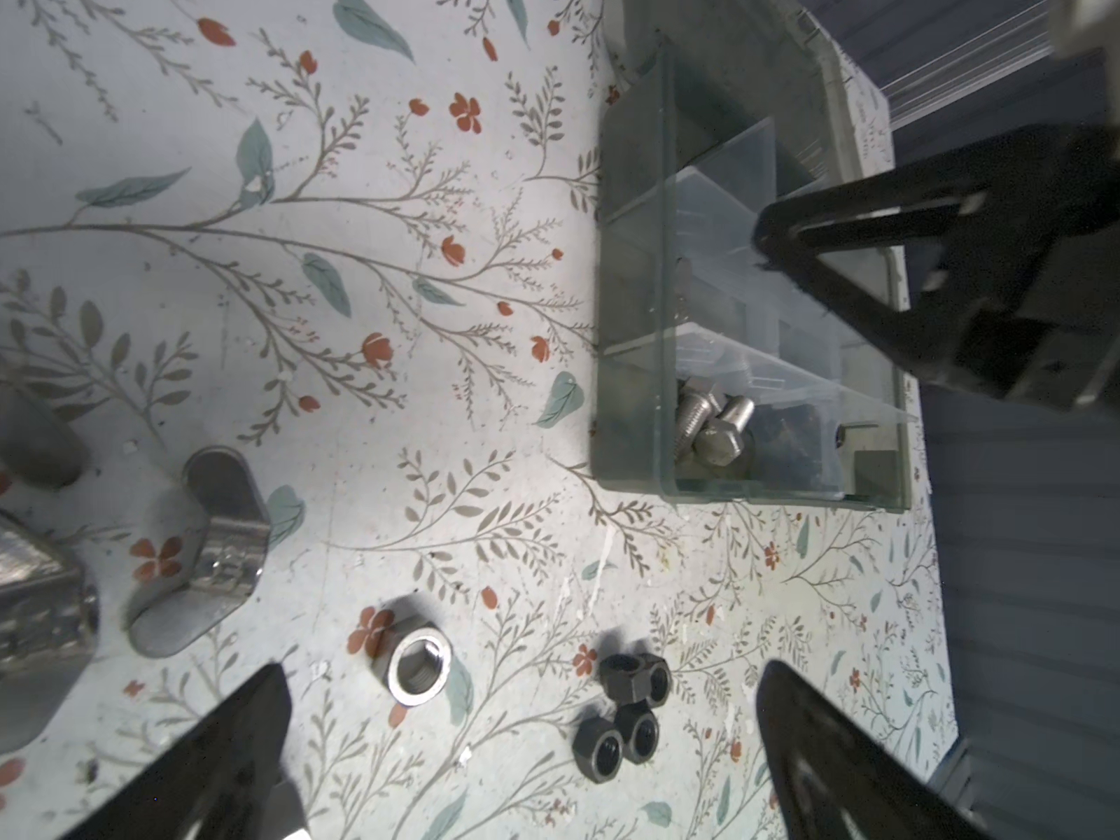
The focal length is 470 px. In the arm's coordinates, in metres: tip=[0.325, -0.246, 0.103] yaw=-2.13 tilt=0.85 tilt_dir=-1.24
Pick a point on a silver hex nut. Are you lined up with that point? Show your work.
Silver hex nut: pixel (421, 658)
Where the gripper would land if it went straight down: (369, 612)
Gap right in the picture ≈ 0.018 m
Gap up in the picture ≈ -0.016 m
Picture right, in the arm's axes = (cos(yaw), sin(yaw)) = (cos(-2.13), sin(-2.13)) = (-0.531, -0.848)
Picture up, in the arm's axes = (-sin(yaw), cos(yaw)) = (0.848, -0.531)
Move = gap right * picture right + gap up * picture up = 0.018 * (-0.531, -0.848) + (-0.016) * (0.848, -0.531) = (-0.023, -0.007) m
Target = tip + move = (0.325, -0.246) + (-0.023, -0.007) = (0.302, -0.253) m
Distance to move = sqrt((-0.023)^2 + (-0.007)^2) = 0.024 m
Lined up (within 0.02 m)? 0.024 >= 0.02, so no
